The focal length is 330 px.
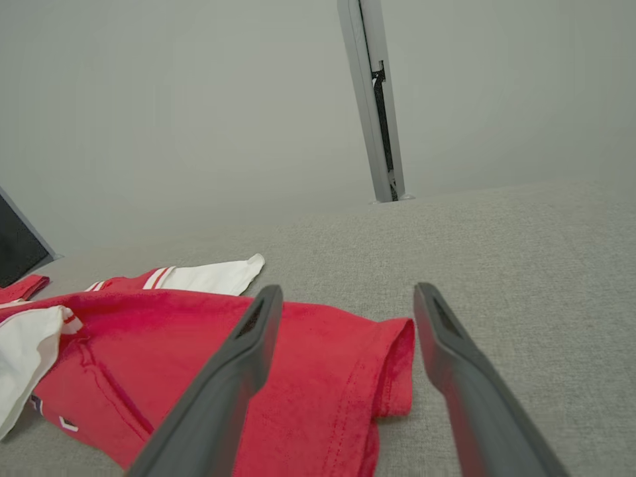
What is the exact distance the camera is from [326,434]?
0.16 meters

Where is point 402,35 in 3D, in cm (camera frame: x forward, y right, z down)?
(56.6, 14.4, -34.3)

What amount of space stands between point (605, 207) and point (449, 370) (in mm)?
330

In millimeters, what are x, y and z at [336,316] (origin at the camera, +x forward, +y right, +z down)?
(223, 13, 54)

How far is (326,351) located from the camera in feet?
0.64

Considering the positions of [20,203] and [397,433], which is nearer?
[397,433]

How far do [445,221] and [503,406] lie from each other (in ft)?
0.98

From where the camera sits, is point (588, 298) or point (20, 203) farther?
point (20, 203)

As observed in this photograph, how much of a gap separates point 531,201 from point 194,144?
0.65m

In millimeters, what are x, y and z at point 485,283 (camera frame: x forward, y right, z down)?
(237, 128, 34)

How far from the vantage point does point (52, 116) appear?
76.8cm

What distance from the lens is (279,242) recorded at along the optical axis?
15.24 inches

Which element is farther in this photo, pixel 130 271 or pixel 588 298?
pixel 130 271

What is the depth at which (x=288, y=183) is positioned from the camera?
74.1 centimetres

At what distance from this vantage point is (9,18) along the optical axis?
0.67 metres

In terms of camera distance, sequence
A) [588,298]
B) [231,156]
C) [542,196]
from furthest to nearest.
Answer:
[231,156]
[542,196]
[588,298]

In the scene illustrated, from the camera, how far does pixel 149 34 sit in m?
0.64

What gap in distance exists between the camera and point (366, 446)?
152 millimetres

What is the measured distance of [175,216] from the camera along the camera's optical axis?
33.33 inches

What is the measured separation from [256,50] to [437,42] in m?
0.32

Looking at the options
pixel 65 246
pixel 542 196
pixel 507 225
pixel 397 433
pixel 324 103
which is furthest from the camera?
pixel 65 246

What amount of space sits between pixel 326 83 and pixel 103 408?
23.45 inches

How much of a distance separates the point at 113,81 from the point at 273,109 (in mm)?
330
